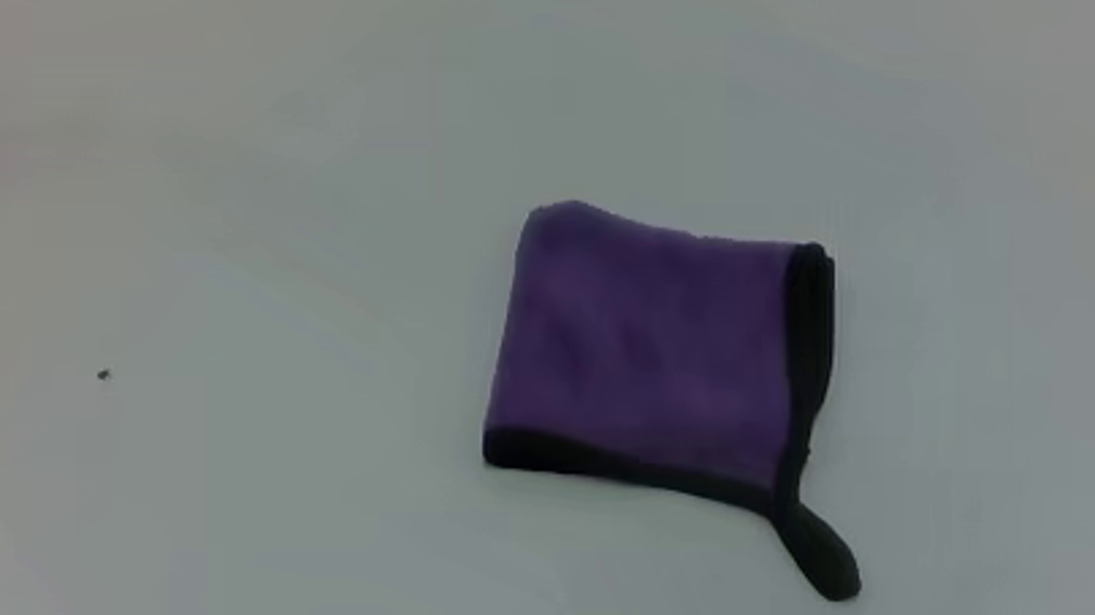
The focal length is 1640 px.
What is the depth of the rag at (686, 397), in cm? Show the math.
Actual span ≈ 11.2 cm
Opposite edges: (498, 364), (815, 421)
Apparent span = √((815 − 498)² + (421 − 364)²) = 322 px
Depth = focal length × actual span / apparent span = 1640 × 11.2 / 322 = 57.0 cm
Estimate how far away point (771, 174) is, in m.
0.654
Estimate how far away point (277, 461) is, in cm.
57.0
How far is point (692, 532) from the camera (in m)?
0.556
